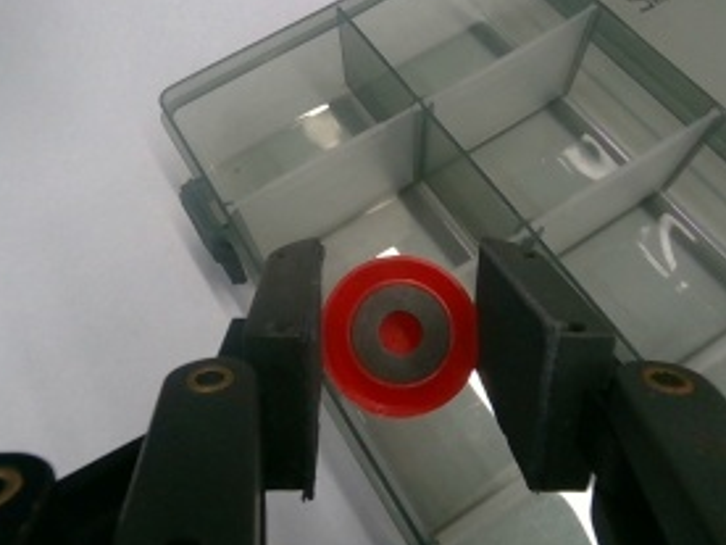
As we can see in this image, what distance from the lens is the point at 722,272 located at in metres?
0.179

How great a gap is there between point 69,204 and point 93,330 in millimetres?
52

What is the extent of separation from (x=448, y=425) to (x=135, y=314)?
106 millimetres

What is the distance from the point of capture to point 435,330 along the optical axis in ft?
0.290

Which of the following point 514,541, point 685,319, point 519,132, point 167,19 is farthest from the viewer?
point 167,19

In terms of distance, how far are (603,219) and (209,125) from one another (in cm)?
13.0

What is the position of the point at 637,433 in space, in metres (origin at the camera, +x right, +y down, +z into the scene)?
(0.029, 0.017, 0.062)

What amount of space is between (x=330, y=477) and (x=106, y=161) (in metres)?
0.141

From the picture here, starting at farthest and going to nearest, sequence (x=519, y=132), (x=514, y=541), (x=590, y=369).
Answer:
(x=519, y=132) > (x=514, y=541) > (x=590, y=369)

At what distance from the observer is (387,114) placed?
192 mm

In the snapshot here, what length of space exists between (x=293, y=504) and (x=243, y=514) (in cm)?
12.2

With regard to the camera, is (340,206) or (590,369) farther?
(340,206)

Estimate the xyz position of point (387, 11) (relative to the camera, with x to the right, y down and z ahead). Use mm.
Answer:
(8, -89, 193)

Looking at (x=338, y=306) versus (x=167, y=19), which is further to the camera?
(x=167, y=19)

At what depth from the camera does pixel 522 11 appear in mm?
226

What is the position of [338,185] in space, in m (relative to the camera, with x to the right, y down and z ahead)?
(-0.008, -0.026, 0.171)

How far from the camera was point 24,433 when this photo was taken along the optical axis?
0.174 metres

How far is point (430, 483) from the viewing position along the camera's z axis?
0.162 metres

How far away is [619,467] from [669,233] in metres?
0.141

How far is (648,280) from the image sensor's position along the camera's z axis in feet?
0.589

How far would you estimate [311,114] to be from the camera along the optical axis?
0.210 metres

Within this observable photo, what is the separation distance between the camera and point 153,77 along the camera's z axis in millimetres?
225

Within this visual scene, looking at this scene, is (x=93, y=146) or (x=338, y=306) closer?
(x=338, y=306)
